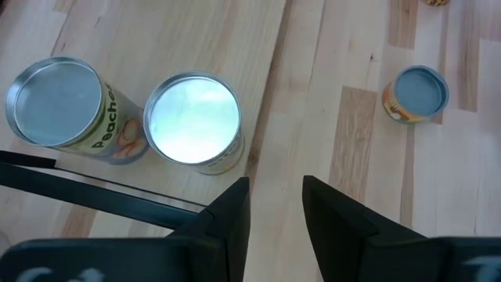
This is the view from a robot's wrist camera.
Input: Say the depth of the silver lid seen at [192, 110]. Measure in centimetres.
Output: 18.0 cm
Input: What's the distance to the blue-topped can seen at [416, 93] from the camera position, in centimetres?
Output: 30.5 cm
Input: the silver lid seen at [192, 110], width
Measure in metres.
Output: 0.066 m
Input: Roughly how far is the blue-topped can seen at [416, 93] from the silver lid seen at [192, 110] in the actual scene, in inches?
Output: 10.8 in
